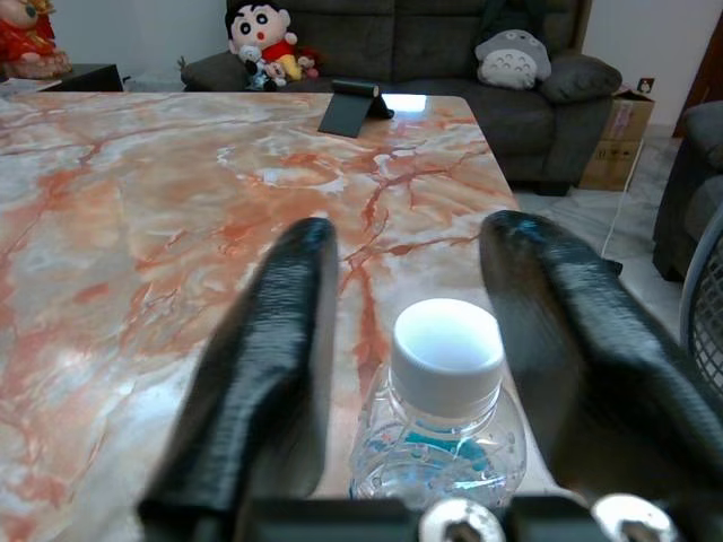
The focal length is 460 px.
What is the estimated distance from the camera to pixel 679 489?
0.207ft

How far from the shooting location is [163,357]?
283 millimetres

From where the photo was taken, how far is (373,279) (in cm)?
34.9

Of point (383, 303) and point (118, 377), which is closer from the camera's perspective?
point (118, 377)

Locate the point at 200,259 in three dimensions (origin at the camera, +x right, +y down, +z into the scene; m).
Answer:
(-0.131, -0.006, 0.373)

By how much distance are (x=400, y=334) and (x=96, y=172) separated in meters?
0.542

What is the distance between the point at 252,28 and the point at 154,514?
6.876 ft

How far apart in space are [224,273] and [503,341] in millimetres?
293

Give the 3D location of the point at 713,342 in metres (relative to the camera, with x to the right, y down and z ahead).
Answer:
(0.181, 0.039, 0.231)

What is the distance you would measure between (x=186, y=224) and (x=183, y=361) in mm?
179

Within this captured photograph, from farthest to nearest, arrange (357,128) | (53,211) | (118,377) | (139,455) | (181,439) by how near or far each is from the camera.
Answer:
(357,128)
(53,211)
(118,377)
(139,455)
(181,439)

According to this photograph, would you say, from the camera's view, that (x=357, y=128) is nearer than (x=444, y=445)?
No

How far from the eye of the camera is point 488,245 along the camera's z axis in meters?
0.099

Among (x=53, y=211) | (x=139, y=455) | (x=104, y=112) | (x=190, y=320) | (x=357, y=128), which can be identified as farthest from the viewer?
(x=104, y=112)

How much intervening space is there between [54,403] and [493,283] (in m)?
0.265

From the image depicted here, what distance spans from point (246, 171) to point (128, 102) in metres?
0.422

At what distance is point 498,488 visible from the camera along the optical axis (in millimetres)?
115

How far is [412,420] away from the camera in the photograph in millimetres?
113

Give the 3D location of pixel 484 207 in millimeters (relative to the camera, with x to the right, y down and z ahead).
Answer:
(122, -58, 447)

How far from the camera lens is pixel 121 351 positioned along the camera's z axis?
11.34 inches

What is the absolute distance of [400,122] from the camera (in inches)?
26.52

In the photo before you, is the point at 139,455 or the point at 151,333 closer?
the point at 139,455

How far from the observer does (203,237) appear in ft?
1.317
